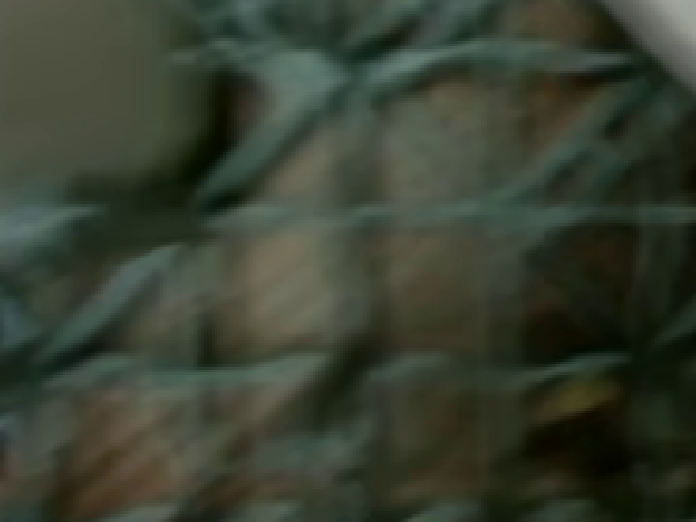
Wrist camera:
The surface at (x=191, y=501) lies at roughly 22.9 centimetres from the camera.
From the look of it, the surface at (x=694, y=507) is 20.9 centimetres from the camera.
From where the picture was taken, the surface at (x=398, y=341) is about 22.0 centimetres away.
From where the picture was taken, the surface at (x=553, y=512) is about 21.5 centimetres away.
Between the surface at (x=553, y=512) and the surface at (x=191, y=501), the distance is 8.9 centimetres.
Looking through the camera, the surface at (x=373, y=330) is about 22.1 centimetres away.
The range from the camera to the surface at (x=17, y=376) is 23.2 centimetres.
